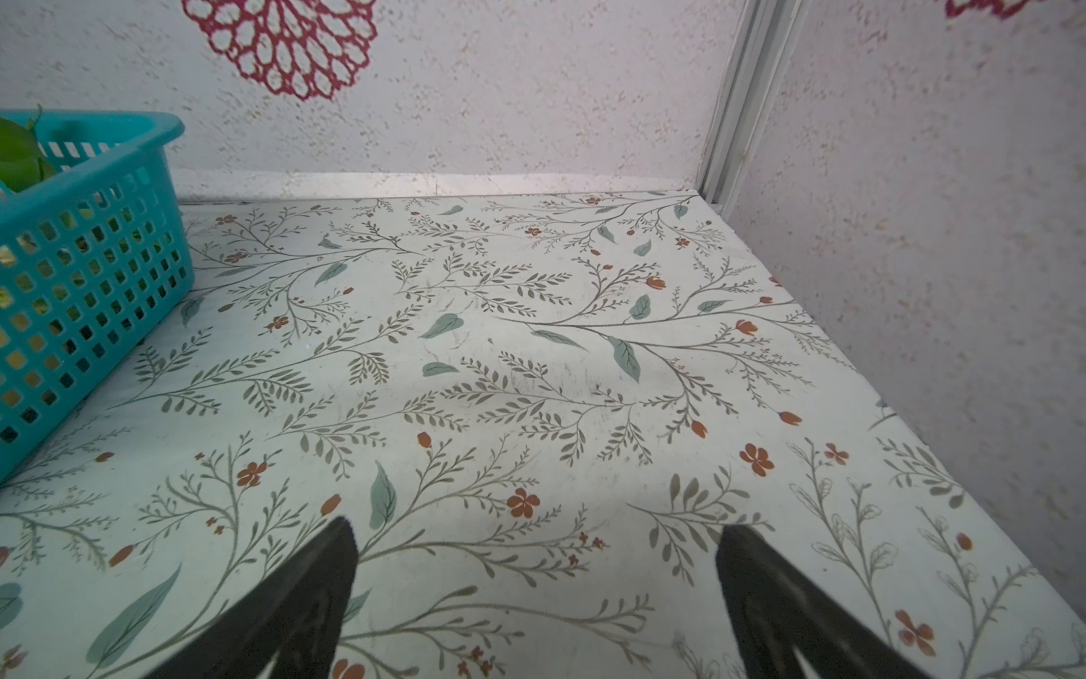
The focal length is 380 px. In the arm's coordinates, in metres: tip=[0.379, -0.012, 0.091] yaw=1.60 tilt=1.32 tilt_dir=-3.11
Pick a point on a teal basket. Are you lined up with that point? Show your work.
Teal basket: at (96, 265)
Spot straight below the gripper: (536, 638)
Error right in the picture: about -0.246 m
Error up in the picture: about 0.145 m
Picture right, in the arm's axes = (cos(yaw), sin(yaw)) = (cos(1.60), sin(1.60)) = (-0.029, 1.000)
Picture up, in the arm's axes = (-sin(yaw), cos(yaw)) = (-1.000, -0.029)
Move = error right * picture right + error up * picture up = -0.246 * (-0.029, 1.000) + 0.145 * (-1.000, -0.029) = (-0.138, -0.250) m
Target = tip + move = (0.379, -0.012) + (-0.138, -0.250) = (0.241, -0.262) m
Length of the move = sqrt((-0.138)^2 + (-0.250)^2) = 0.286 m
Lined up (within 0.02 m)? 0.286 >= 0.02, so no
